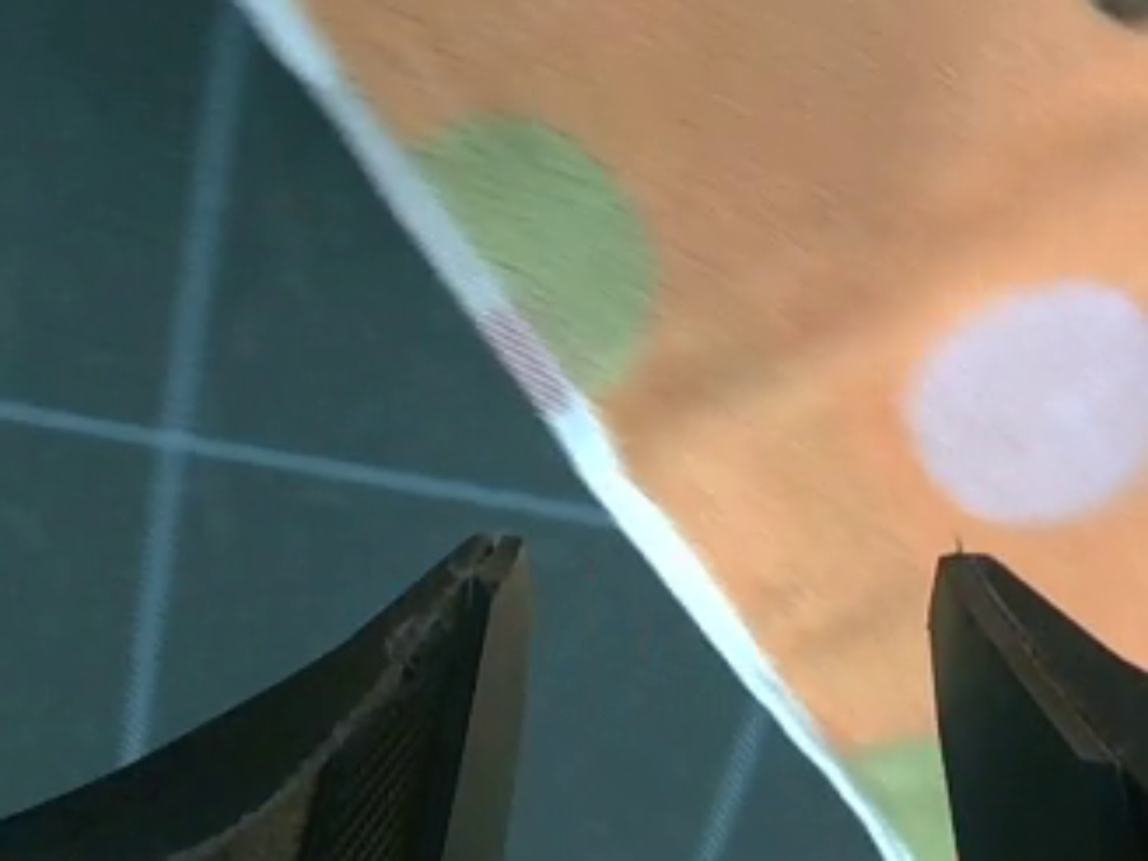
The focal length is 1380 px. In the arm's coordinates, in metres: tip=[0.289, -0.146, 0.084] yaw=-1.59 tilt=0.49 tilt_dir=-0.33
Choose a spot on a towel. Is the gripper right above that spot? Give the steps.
Towel: at (1072, 71)
Going straight down, the gripper lands at: (658, 358)
Offset right in the image ≈ 0.062 m
Offset up in the image ≈ 0.043 m
Image right, in the arm's axes = (cos(yaw), sin(yaw)) = (cos(-1.59), sin(-1.59)) = (-0.019, -1.000)
Image up, in the arm's axes = (-sin(yaw), cos(yaw)) = (1.000, -0.019)
Move = offset right * image right + offset up * image up = 0.062 * (-0.019, -1.000) + 0.043 * (1.000, -0.019) = (0.042, -0.063) m
Target = tip + move = (0.289, -0.146) + (0.042, -0.063) = (0.331, -0.209) m
Distance to move = sqrt(0.042^2 + (-0.063)^2) = 0.076 m
Lined up (within 0.02 m)? 0.076 >= 0.02, so no
